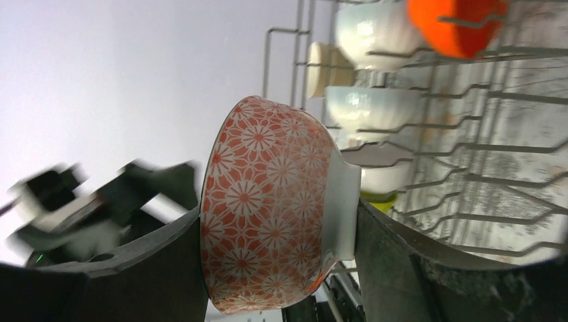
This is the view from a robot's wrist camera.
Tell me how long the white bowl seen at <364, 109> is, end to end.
Roughly 10.0 cm at its longest.
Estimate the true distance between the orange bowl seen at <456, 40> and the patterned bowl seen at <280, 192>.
Around 22.4 cm, point to point.
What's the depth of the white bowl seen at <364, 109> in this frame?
The depth is 32.8 cm.
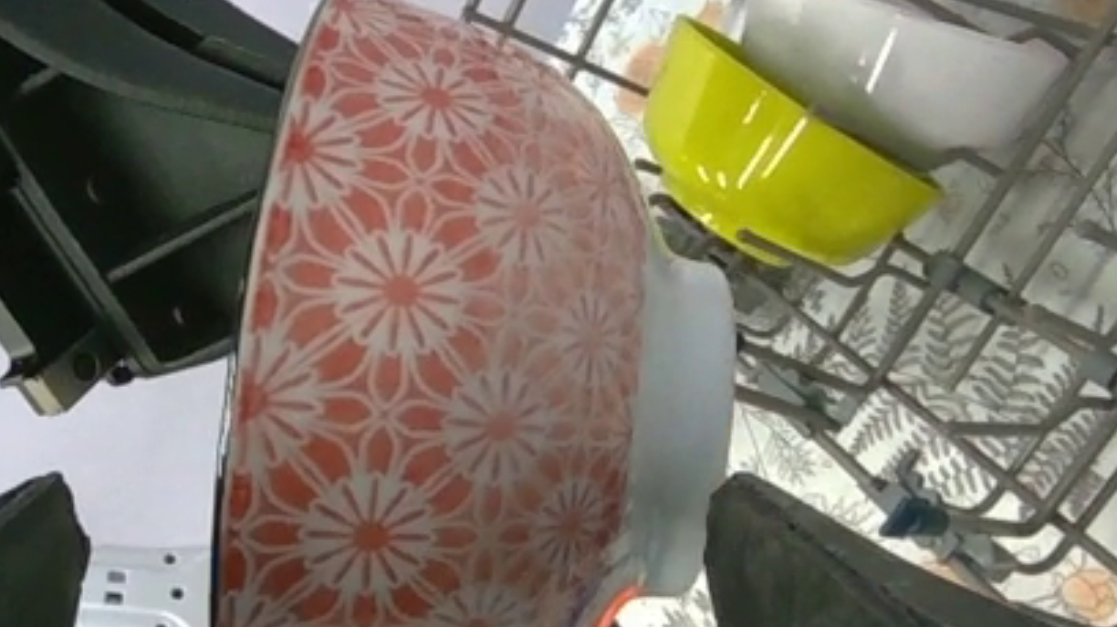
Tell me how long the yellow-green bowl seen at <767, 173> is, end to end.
Roughly 9.4 cm at its longest.
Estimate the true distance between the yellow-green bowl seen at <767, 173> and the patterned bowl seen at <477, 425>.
Around 28.2 cm, point to point.
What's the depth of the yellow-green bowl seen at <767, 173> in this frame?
The depth is 38.0 cm.
